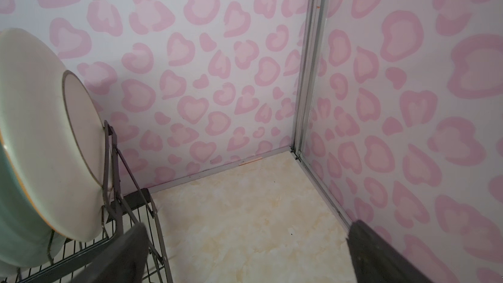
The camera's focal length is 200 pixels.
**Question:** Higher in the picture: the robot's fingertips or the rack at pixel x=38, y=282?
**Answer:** The robot's fingertips

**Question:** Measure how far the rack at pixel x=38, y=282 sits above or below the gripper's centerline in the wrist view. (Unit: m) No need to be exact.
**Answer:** Down: 0.11 m

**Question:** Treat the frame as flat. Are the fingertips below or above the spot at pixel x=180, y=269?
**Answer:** Above

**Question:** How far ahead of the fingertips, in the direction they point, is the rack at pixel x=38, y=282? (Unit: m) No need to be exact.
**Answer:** About 0.04 m

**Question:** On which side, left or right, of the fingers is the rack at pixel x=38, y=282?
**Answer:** Left

